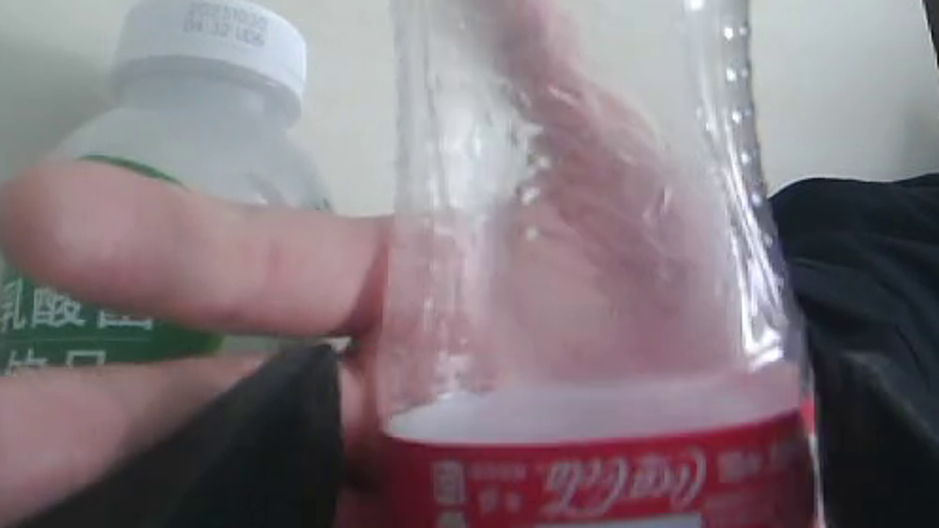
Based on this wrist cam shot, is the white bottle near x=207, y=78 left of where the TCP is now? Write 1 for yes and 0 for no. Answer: 1
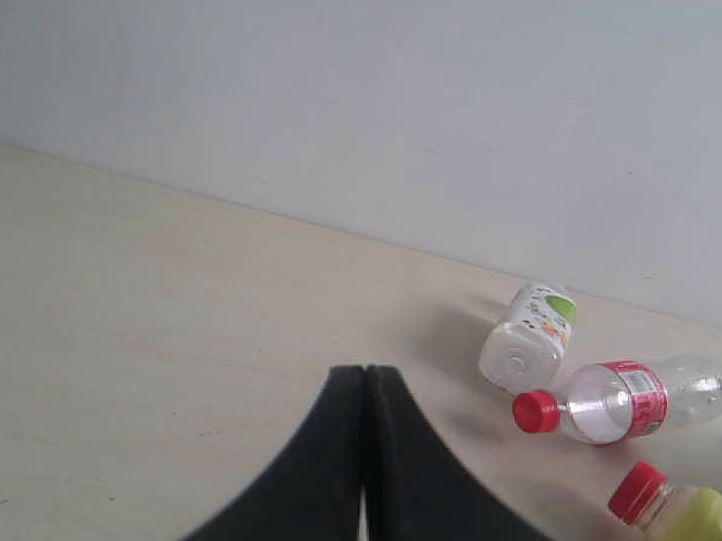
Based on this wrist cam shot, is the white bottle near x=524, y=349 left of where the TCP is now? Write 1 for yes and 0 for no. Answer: 0
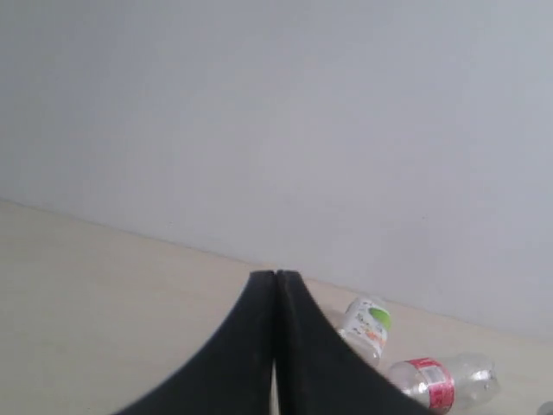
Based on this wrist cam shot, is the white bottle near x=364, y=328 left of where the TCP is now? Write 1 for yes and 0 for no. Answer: 0
